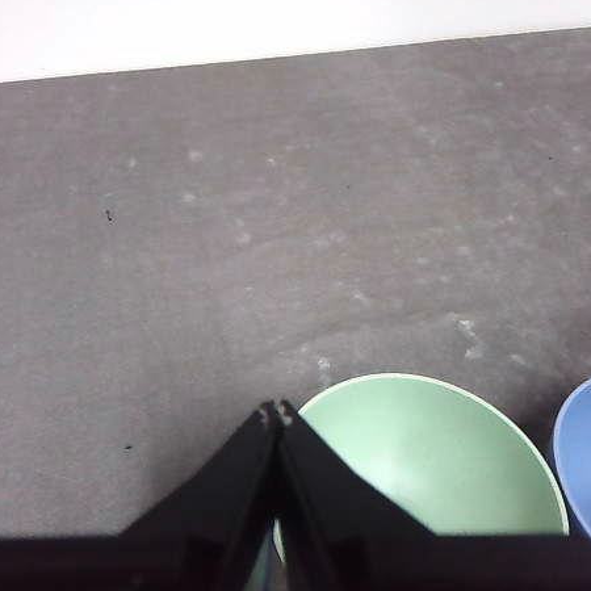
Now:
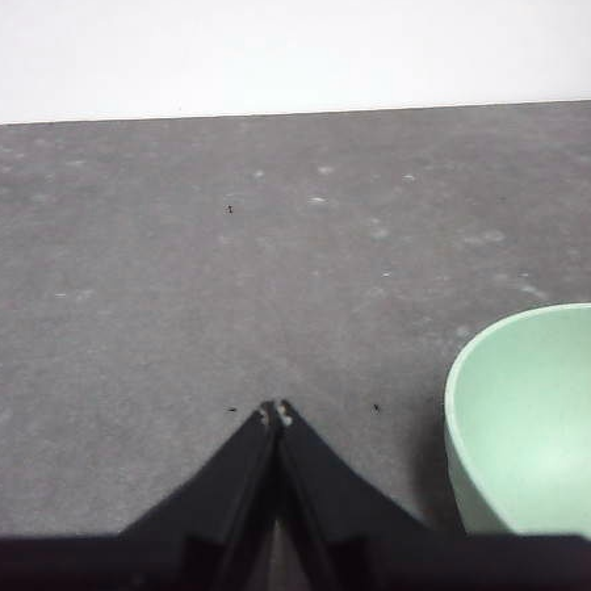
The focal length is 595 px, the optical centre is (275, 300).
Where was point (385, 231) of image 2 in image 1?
[248, 236]
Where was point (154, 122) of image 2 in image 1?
[18, 88]
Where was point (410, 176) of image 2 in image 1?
[272, 160]
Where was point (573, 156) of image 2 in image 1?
[413, 126]
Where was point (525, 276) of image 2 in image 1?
[358, 281]
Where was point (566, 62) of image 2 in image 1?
[417, 6]
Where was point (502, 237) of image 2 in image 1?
[343, 236]
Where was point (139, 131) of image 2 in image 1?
[5, 104]
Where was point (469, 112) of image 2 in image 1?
[329, 63]
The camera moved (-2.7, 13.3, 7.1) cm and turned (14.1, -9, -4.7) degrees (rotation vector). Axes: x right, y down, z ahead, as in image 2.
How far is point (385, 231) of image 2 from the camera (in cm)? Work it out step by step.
Match in image 1: (248, 236)
Lens distortion: small
Corrected for the turn = (248, 236) rotated by (-14.1, 9, 4.7) degrees = (342, 385)
Parallax in y = 385 - 231 = 154 px
Pixels from centre = 385 - 300 = 85 px
Depth = (focal length × move down - pixels from centre × move ahead) / parallax = (595 × 13.3 - 85 × 7.1) / 154 = (7913.5 - 603.5) / 154 = 7310 / 154 = 47.5 cm
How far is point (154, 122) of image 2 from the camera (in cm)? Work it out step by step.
Match in image 1: (18, 88)
Lens distortion: small
Corrected for the turn = (18, 88) rotated by (-14.1, 9, 4.7) degrees = (144, 235)
Parallax in y = 235 - 122 = 113 px
Pixels from centre = 235 - 300 = -65 px
Depth = (focal length × move down - pixels from centre × move ahead) / parallax = (595 × 13.3 - (-65) × 7.1) / 113 = (7913.5 - (-461.5)) / 113 = 8375 / 113 = 74.1 cm
